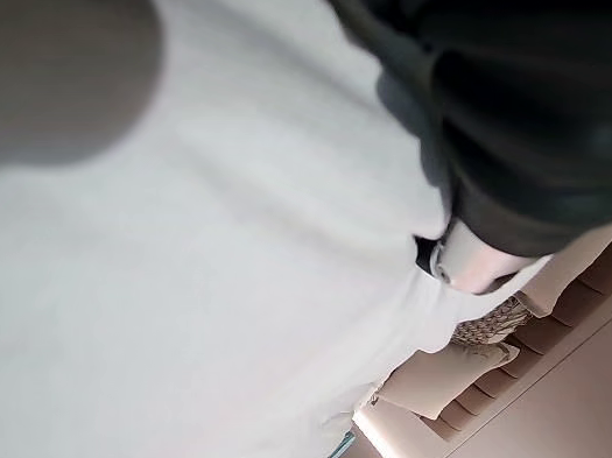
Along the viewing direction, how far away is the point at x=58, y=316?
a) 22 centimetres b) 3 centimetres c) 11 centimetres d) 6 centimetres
c
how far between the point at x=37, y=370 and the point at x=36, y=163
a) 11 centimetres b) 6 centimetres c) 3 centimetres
b
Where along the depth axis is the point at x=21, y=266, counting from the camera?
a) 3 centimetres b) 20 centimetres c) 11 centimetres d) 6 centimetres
c
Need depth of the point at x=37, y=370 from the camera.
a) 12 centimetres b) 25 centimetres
a
